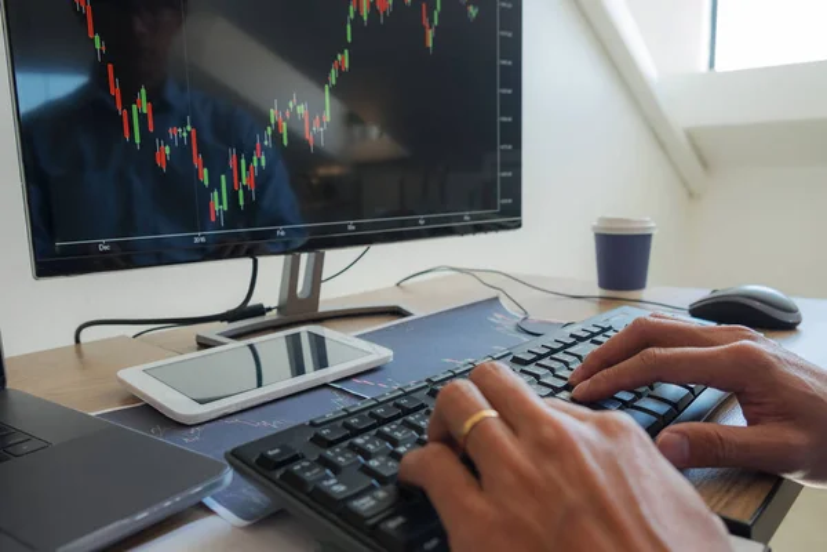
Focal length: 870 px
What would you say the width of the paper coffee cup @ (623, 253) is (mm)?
84 millimeters
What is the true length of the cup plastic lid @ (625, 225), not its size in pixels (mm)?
72 millimeters
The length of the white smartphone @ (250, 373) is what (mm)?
207 millimeters
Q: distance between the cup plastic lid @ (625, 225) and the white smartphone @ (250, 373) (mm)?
509 millimeters
